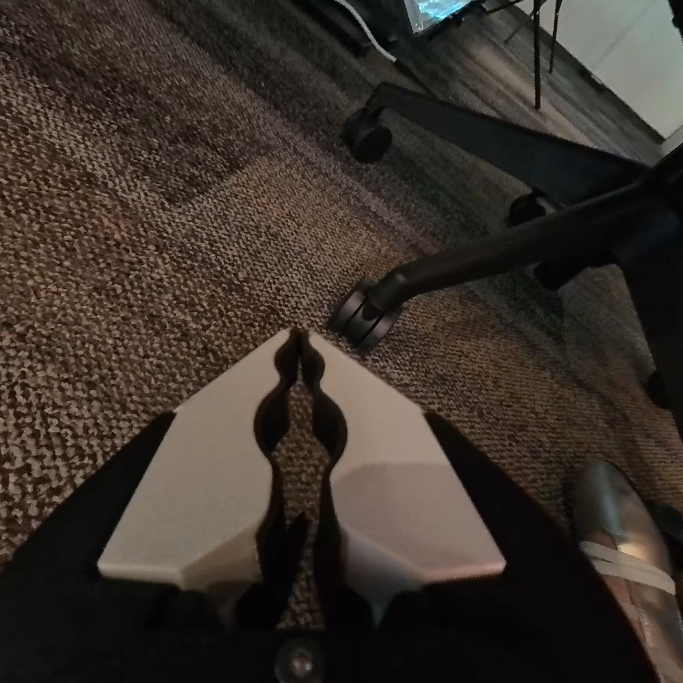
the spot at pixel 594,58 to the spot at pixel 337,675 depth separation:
460 cm
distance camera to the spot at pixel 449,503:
7 cm
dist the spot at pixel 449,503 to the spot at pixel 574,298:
86 cm
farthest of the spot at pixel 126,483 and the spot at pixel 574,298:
the spot at pixel 574,298
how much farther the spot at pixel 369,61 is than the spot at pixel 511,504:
93 cm
